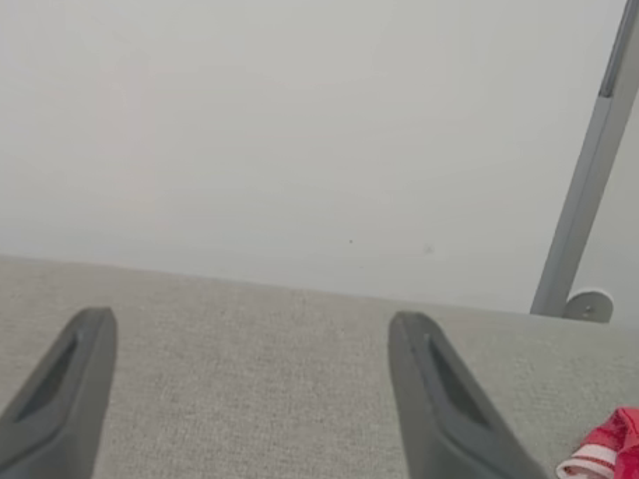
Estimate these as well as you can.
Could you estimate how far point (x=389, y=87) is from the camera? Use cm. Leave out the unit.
54.2

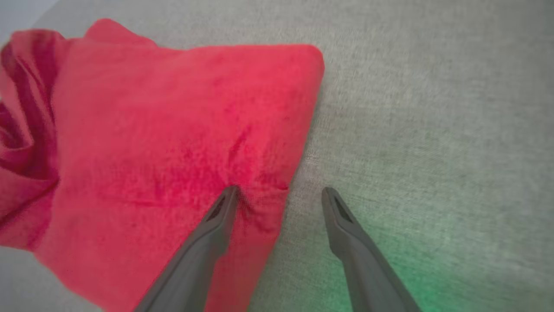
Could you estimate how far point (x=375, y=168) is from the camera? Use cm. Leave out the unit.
10.4

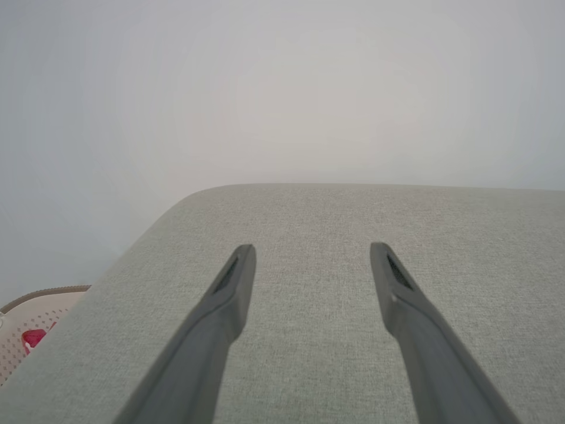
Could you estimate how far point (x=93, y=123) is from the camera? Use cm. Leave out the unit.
67.4

